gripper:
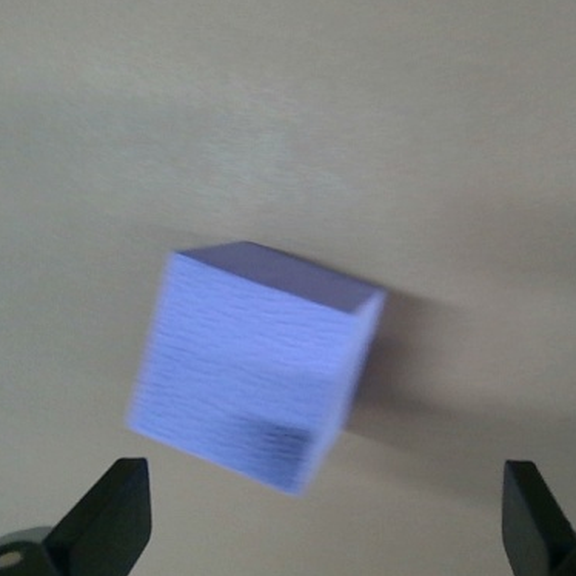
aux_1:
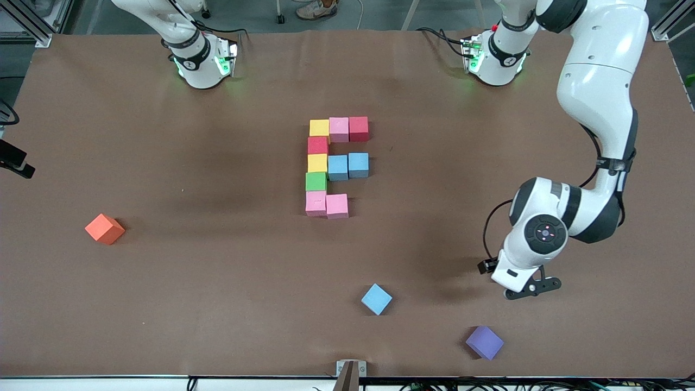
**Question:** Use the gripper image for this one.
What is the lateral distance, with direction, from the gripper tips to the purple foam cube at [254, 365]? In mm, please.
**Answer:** left 22

